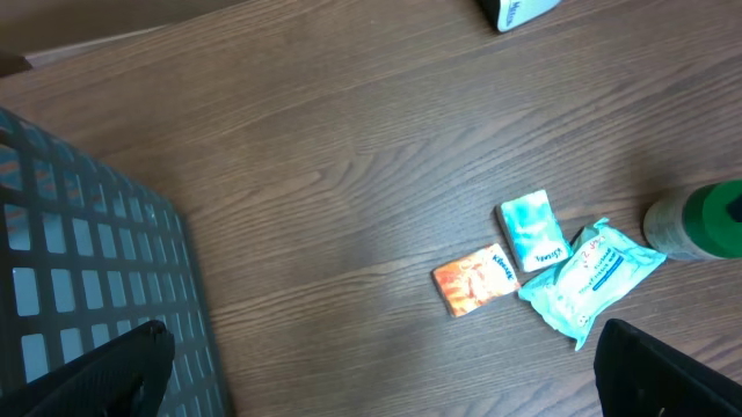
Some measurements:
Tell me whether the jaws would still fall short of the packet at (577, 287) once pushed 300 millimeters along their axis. no
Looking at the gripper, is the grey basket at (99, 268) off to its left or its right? left
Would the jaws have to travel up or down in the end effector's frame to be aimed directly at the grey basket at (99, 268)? down
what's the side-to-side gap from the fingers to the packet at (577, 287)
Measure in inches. right by 8.0 inches
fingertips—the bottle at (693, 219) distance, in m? 0.367 meters
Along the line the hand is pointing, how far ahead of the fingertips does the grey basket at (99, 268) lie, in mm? 139 millimeters
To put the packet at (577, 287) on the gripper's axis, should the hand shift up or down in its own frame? down
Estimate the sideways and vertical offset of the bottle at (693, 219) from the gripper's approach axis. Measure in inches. right by 11.1 inches, then down by 3.1 inches
